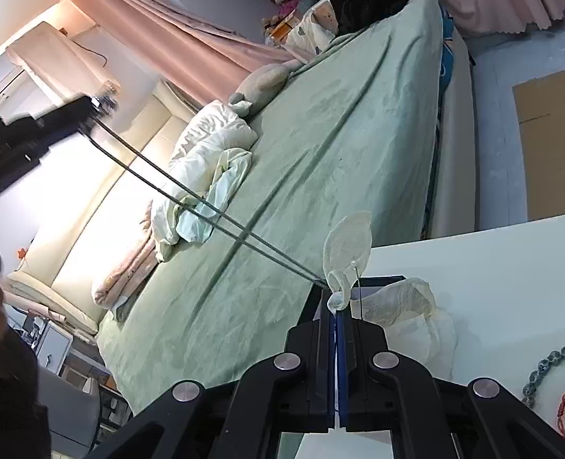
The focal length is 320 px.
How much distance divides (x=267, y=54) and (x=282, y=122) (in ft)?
2.91

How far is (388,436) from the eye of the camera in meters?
0.22

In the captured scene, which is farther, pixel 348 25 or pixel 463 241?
pixel 348 25

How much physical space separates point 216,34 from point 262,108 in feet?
2.03

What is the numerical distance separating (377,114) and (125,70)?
2.48 m

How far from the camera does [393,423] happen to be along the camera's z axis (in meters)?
0.07

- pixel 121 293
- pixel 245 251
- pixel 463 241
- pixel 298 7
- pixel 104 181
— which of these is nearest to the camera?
pixel 463 241

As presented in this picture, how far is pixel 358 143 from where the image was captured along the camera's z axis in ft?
1.93

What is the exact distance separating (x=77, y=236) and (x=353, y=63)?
1.96m

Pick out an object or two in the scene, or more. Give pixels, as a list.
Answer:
- small clear plastic bag [349, 242]
- thin chain [205, 206]
- grey-green bead bracelet [554, 371]
- crumpled white wrapper [409, 305]

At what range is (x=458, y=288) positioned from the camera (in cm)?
25.6

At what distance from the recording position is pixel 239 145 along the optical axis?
124.6 cm

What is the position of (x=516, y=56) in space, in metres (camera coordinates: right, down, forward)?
(1.005, -0.770, 0.991)

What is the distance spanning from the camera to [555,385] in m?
0.14

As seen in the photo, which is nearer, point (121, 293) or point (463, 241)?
point (463, 241)

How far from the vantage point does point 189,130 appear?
1469mm

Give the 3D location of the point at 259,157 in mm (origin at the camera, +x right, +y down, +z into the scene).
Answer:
(-83, -243, 1085)

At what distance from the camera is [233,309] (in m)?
0.55
